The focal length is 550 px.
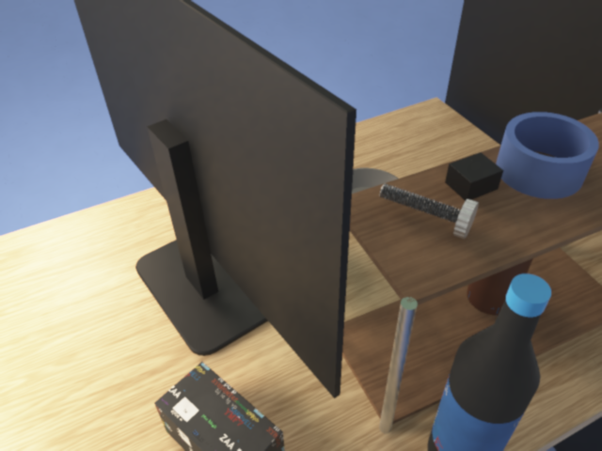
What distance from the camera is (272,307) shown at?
63.3 centimetres

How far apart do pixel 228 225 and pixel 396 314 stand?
28.5cm

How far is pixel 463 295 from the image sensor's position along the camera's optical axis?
2.591ft

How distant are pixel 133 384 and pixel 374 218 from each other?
1.280 feet

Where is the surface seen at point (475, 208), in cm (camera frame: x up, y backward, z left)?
(1.7, -52.8, -16.9)

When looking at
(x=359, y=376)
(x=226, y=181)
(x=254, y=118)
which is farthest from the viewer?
(x=359, y=376)

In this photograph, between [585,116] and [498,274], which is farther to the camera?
[585,116]

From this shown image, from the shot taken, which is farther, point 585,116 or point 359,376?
point 585,116

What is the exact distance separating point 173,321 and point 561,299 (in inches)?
21.71

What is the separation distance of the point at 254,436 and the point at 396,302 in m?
0.299

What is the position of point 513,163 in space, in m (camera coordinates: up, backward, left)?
(0.067, -0.582, -0.226)

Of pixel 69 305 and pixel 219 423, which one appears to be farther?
pixel 69 305

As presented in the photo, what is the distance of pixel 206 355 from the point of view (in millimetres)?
735

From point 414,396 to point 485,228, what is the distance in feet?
0.815

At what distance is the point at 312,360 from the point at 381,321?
0.191m

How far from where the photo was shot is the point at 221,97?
0.489 meters

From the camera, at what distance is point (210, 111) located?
1.725 feet

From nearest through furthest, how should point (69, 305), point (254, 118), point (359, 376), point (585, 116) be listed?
point (254, 118) → point (359, 376) → point (69, 305) → point (585, 116)

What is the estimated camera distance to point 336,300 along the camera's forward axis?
0.477 metres

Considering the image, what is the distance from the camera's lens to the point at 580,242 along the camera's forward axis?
87.1 cm

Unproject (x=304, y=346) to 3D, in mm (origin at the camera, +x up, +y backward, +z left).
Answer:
(-133, -600, -4)

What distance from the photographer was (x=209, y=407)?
0.605 meters

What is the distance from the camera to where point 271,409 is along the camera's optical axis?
26.77 inches
